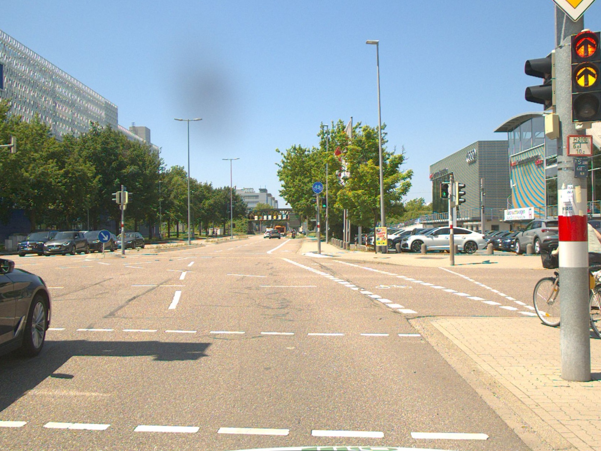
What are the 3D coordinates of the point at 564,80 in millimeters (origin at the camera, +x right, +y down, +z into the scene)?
(2602, -1357, 5893)

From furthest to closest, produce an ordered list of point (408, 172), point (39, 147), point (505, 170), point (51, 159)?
point (505, 170), point (51, 159), point (39, 147), point (408, 172)

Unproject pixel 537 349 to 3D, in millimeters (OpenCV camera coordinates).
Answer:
(2866, 1429, 7276)

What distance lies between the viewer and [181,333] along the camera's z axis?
27.5 feet

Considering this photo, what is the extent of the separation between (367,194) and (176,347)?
2633cm

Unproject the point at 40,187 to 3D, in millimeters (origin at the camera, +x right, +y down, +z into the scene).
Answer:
(-26702, -3721, 63171)

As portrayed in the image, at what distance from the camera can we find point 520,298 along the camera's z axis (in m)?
12.3

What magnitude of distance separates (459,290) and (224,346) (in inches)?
307

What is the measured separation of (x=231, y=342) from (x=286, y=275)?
33.7 ft

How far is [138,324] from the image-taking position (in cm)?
909

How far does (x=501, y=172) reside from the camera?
246 feet

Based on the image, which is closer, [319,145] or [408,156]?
[408,156]

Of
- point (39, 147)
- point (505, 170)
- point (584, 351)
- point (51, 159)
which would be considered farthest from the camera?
point (505, 170)

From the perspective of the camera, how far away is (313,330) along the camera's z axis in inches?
344

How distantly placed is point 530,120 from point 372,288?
48.5 meters

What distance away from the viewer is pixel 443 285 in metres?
14.7

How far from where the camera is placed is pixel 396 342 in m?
7.92

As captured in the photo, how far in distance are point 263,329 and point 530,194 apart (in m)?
53.9

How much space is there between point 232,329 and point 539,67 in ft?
17.3

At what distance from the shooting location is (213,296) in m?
12.7

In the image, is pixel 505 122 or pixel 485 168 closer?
pixel 505 122

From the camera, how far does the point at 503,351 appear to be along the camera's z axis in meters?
7.28

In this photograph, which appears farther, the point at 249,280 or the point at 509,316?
the point at 249,280
